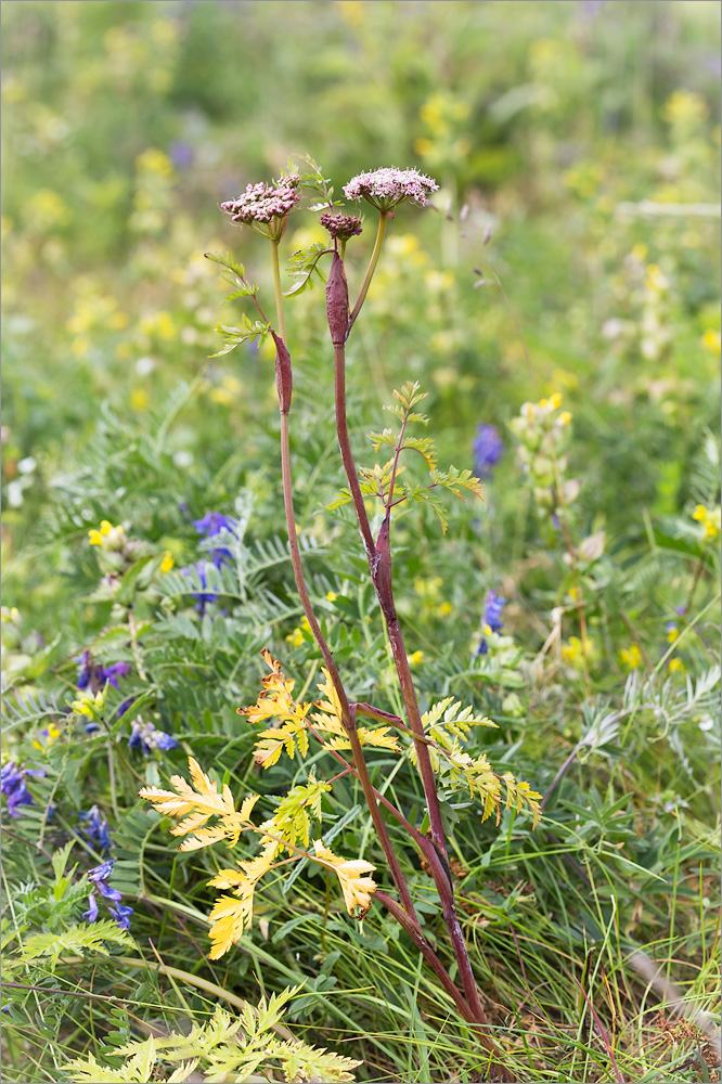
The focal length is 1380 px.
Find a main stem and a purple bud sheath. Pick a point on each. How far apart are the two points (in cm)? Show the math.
Main stem: at (404, 671), depth: about 69.1 cm
Purple bud sheath: at (337, 301), depth: about 64.7 cm
Offset in the image plane: about 18.0 cm
Depth offset = 69.1 - 64.7 = 4.4 cm
Distance = sqrt(offset in the image plane^2 + depth offset^2) = sqrt(18.0^2 + 4.4^2) = 18.5 cm
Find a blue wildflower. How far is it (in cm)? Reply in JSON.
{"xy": [107, 894], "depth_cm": 76.5}
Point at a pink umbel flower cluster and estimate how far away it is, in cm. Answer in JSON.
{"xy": [390, 186], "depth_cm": 63.2}
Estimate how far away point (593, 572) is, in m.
1.005
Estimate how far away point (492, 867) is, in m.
0.801
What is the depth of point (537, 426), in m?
1.010
